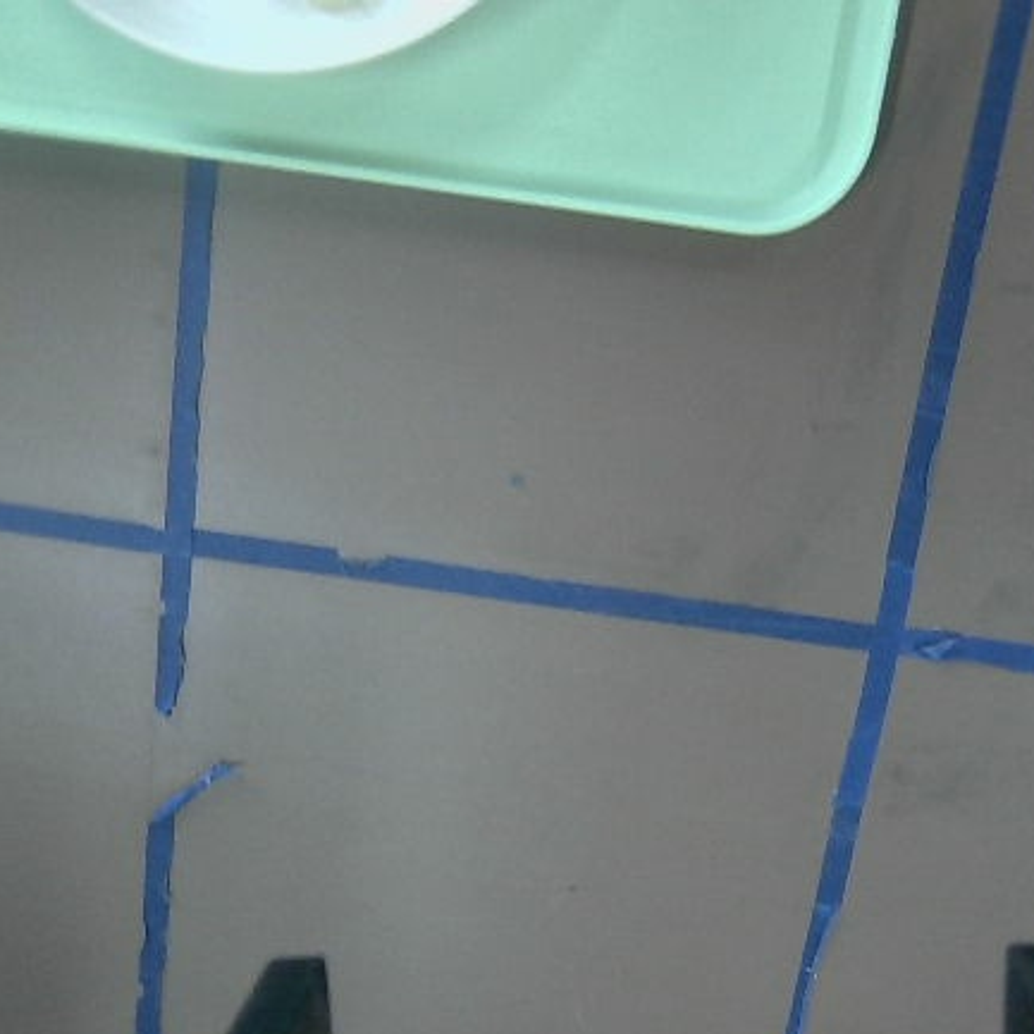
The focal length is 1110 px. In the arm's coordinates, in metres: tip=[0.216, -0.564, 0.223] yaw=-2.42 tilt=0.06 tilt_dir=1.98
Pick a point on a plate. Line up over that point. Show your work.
Plate: at (273, 37)
Where the gripper would land: (630, 637)
Offset right in the picture ≈ -0.104 m
Offset up in the picture ≈ 0.189 m
Picture right, in the arm's axes = (cos(yaw), sin(yaw)) = (cos(-2.42), sin(-2.42)) = (-0.751, -0.661)
Picture up, in the arm's axes = (-sin(yaw), cos(yaw)) = (0.661, -0.751)
Move = offset right × picture right + offset up × picture up = -0.104 × (-0.751, -0.661) + 0.189 × (0.661, -0.751) = (0.203, -0.073) m
Target = tip + move = (0.216, -0.564) + (0.203, -0.073) = (0.419, -0.637) m
Length of the move = √(0.203² + (-0.073)²) = 0.216 m
Already lined up (within 0.02 m)? 0.216 ≥ 0.02, so no
